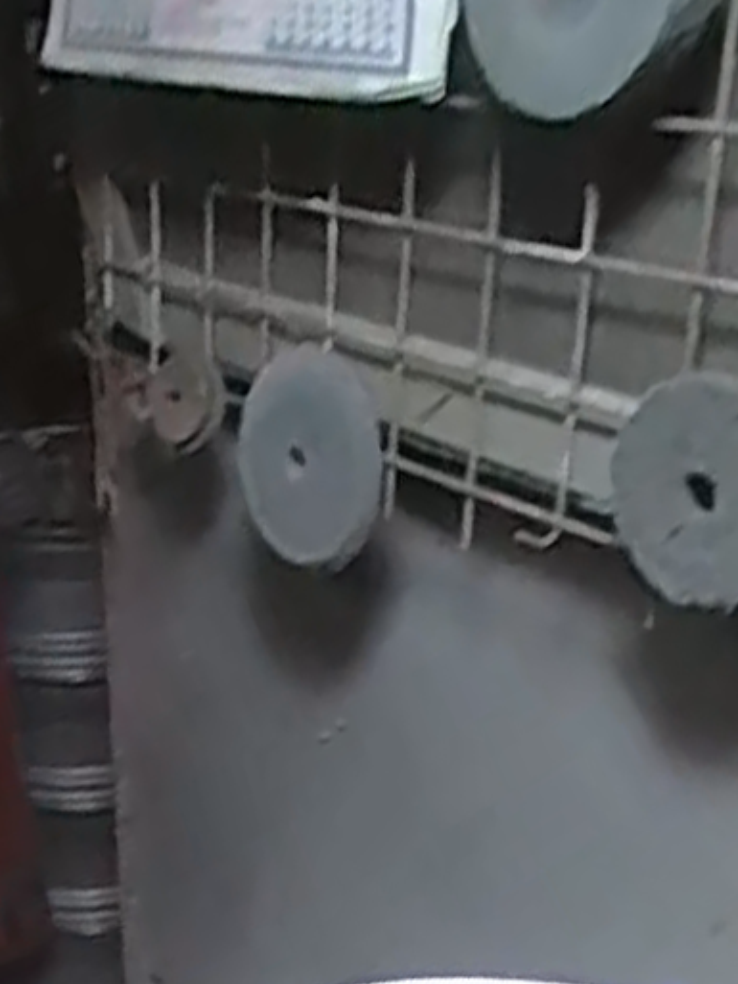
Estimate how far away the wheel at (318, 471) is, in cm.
75.6
